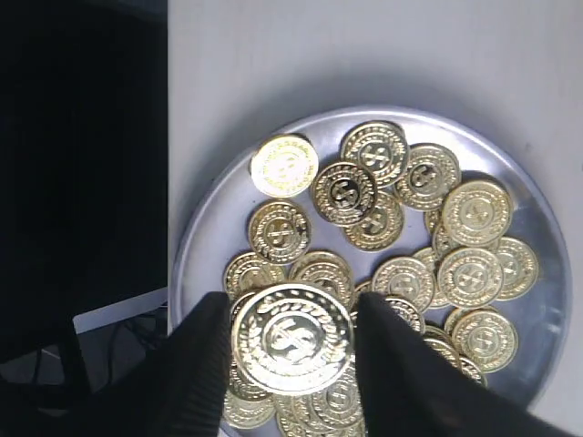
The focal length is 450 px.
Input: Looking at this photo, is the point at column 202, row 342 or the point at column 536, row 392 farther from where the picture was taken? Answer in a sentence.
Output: The point at column 536, row 392 sits farther back.
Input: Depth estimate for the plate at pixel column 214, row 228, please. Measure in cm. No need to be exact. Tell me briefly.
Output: Depth: 23 cm.
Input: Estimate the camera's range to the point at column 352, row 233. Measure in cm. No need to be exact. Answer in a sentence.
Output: It's 24 cm away.
